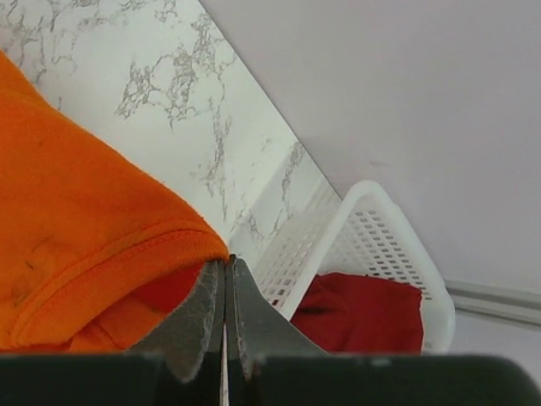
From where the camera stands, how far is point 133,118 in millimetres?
388

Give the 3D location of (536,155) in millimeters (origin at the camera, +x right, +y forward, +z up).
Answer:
(209, 383, 37)

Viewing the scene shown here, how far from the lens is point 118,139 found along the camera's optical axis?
1.246ft

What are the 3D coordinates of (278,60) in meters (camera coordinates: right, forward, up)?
(0.007, 0.445, 0.135)

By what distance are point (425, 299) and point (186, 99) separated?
353 mm

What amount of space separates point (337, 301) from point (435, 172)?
15.7cm

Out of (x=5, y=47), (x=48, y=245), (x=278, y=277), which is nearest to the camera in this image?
(x=48, y=245)

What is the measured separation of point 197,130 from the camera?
0.433 metres

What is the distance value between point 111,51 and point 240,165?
163 mm

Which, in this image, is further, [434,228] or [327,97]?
[434,228]

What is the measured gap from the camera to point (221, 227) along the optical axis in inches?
17.90

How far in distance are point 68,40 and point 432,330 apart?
485mm

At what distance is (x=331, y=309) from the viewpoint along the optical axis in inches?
18.72

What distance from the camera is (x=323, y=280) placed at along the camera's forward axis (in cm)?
52.3

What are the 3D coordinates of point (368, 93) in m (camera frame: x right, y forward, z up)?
(0.086, 0.421, 0.097)

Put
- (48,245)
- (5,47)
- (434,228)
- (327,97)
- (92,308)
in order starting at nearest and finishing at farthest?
(92,308), (48,245), (5,47), (327,97), (434,228)

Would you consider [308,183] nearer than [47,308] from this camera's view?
No

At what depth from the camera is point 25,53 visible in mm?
329

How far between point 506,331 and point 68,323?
1.642 feet

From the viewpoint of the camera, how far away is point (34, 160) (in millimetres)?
240

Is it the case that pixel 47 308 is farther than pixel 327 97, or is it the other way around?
pixel 327 97

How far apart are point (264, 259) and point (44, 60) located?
27.4cm

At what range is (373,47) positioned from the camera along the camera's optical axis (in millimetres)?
379
